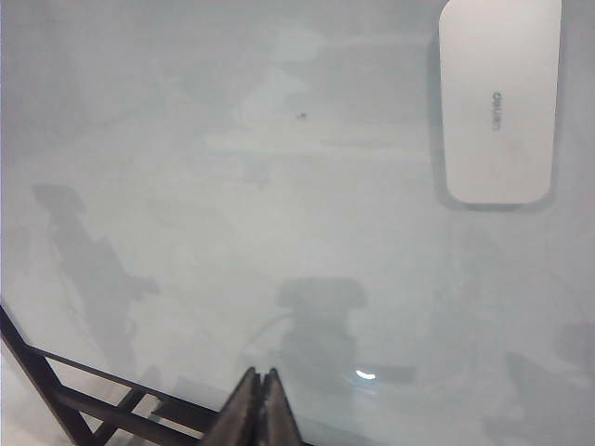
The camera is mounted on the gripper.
[request] between the surface at (411, 261) and the surface at (547, 86) which is further from camera
[reply] surface at (411, 261)
[request] For this image, is the surface at (8, 41) less than 90 cm away from the camera? (Y/N)
[reply] Y
[request] In this picture, how far from the camera is the surface at (310, 63) in cm? Leave out the unit.
[reply] 30.9
[request] Tell me the distance from the viewpoint to the surface at (298, 87). Measure in cm. Leave out the unit.
[reply] 32.2
[request] Estimate the camera's range to the surface at (540, 72). Measure in cm. Leave out the unit.
[reply] 25.3
[request] Give the depth of the surface at (168, 380) relative to the camera. Measure in cm. Leave out the unit.
[reply] 64.5
